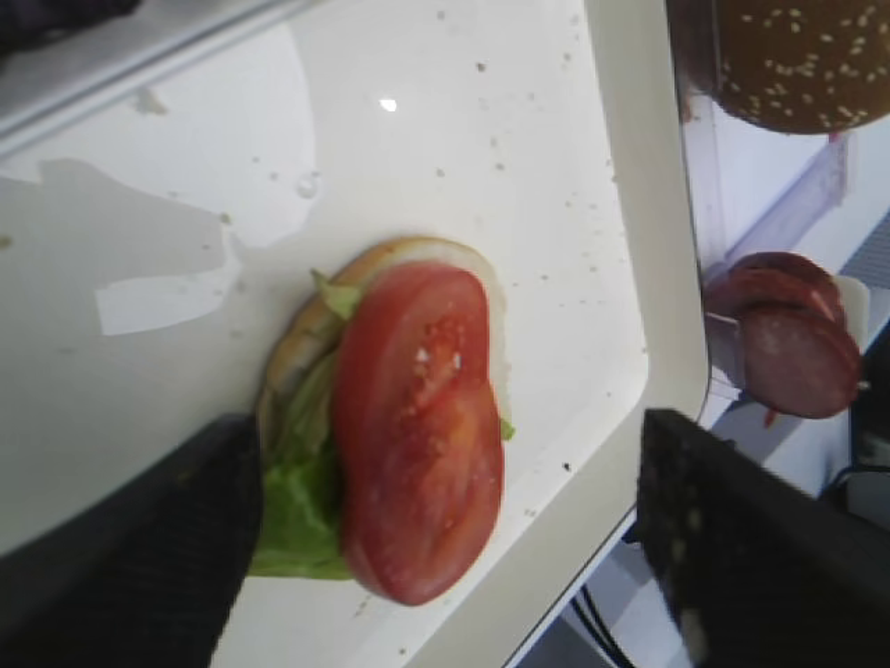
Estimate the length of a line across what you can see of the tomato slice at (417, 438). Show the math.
Real size ≈ 8.9 cm
Edges: (403, 264), (430, 599)
Size in the image = √((430 - 403)² + (599 - 264)²) = 336 px
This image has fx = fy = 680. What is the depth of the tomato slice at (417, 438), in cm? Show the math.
Depth = focal length · real size / size in the image = 680 · 8.9 / 336 = 18.0 cm
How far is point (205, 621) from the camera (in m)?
0.10
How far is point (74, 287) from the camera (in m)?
0.14
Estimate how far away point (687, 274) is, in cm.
26.6
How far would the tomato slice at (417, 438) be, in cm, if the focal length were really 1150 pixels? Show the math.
Depth = focal length · real size / size in the image = 1150 · 8.9 / 336 = 30.5 cm
